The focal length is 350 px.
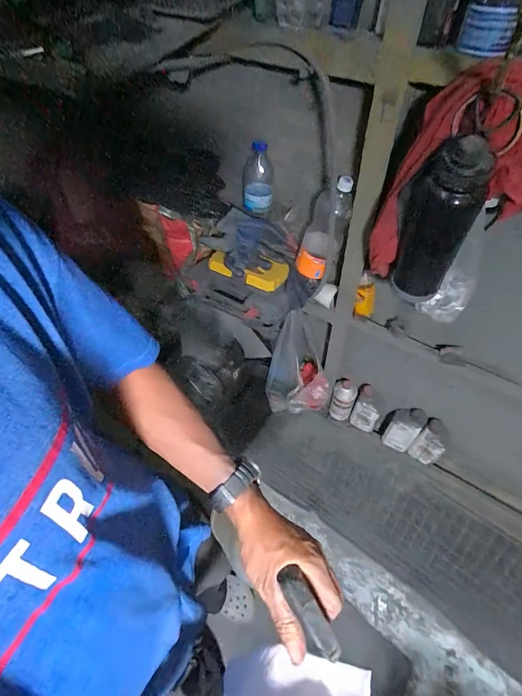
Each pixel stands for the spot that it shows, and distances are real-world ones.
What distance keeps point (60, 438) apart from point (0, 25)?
2.635ft

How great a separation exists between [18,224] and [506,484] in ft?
4.560

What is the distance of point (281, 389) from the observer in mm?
1212

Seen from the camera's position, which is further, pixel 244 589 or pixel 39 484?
pixel 244 589

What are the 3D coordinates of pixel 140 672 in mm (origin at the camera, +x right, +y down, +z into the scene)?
(-112, 302, 328)

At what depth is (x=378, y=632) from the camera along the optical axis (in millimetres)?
1045

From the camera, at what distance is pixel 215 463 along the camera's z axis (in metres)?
0.401

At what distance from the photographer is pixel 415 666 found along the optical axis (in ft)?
3.253

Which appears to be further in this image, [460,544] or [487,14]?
[460,544]

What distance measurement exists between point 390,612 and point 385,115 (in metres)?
1.286

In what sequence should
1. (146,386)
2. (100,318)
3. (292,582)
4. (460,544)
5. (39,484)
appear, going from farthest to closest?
(460,544) > (146,386) > (292,582) > (100,318) > (39,484)

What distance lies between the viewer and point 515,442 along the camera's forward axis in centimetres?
99.4

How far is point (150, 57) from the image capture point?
1.983 feet

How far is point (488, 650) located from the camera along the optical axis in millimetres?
973

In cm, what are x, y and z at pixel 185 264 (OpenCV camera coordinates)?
(-20.2, -22.5, 94.6)

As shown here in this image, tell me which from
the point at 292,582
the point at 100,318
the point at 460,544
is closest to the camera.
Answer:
the point at 100,318

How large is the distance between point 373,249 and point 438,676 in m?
1.165

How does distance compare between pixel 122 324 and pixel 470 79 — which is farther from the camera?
pixel 470 79

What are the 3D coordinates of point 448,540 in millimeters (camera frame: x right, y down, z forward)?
(602, 620, 1131)

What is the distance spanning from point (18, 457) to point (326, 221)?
76.2cm

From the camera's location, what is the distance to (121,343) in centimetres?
33.0

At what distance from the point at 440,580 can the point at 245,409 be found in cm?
81.0

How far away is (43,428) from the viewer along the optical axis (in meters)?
0.214
